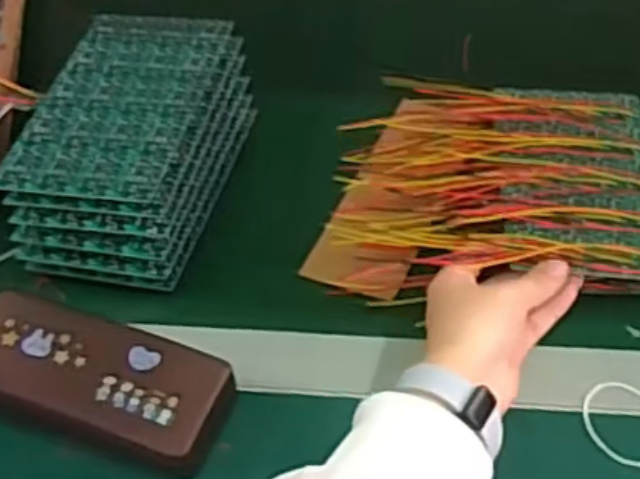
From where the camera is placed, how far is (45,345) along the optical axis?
0.48 m

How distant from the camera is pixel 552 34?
2.291 ft

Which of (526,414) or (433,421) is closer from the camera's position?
(433,421)

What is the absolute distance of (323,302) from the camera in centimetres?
54.2

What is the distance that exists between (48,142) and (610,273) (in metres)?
0.35

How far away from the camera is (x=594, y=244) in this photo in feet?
1.64

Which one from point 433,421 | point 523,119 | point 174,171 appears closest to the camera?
point 433,421

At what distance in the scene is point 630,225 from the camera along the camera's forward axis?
1.699ft

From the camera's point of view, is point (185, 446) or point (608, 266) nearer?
point (185, 446)

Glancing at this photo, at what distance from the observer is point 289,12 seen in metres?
0.76

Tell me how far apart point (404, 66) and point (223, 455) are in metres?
0.36

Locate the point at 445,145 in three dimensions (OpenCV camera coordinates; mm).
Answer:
(85, -63, 583)

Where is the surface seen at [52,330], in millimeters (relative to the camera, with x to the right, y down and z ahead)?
(-149, 51, 491)

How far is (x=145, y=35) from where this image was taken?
60.4 cm

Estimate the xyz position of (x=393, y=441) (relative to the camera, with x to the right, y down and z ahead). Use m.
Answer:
(0.030, 0.084, 0.359)

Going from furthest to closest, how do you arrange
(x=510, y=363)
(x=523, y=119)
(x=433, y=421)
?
(x=523, y=119), (x=510, y=363), (x=433, y=421)

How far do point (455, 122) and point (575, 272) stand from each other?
156 millimetres

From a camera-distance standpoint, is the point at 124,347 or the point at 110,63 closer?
the point at 124,347

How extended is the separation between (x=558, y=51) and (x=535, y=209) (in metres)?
0.21

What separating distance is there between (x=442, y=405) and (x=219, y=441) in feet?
0.50

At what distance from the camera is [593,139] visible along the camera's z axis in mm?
573

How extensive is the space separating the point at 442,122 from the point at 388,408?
275 millimetres

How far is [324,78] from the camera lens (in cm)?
71.1
